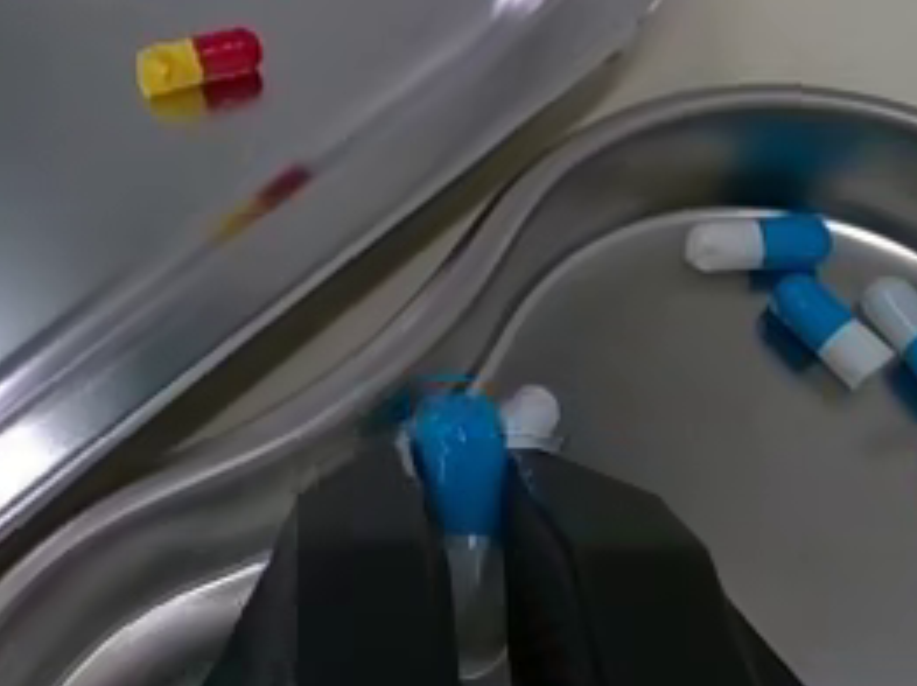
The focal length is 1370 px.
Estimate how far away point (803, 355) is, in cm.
19.0
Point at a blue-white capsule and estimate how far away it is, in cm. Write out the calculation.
Location: (792, 239)
Edges: (687, 247), (830, 239)
Span in the image = sqrt((830 - 687)^2 + (247 - 239)^2) = 143 px
Actual span ≈ 2.0 cm
Distance from the camera = focal length * actual span / span in the image = 1370 * 2.0 / 143 = 19.2 cm
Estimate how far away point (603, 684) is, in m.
0.070
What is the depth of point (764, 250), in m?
0.191
